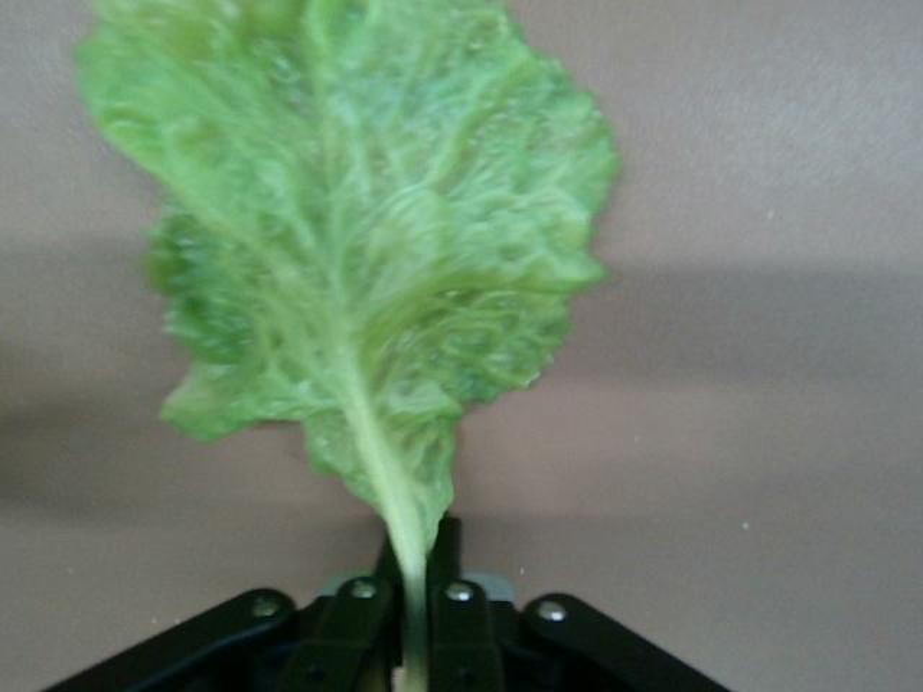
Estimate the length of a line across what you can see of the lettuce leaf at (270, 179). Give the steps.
Physical size: about 12.4 cm
Edges: (78, 63), (552, 349)
Apparent size = sqrt((552 - 78)^2 + (349 - 63)^2) = 554 px
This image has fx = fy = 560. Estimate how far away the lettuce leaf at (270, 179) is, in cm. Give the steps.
Depth = focal length * physical size / apparent size = 560 * 12.4 / 554 = 12.5 cm
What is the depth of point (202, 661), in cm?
9.6
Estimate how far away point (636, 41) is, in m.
0.13
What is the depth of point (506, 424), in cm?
15.2
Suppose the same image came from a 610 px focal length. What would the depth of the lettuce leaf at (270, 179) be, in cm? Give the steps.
Depth = focal length * physical size / apparent size = 610 * 12.4 / 554 = 13.7 cm
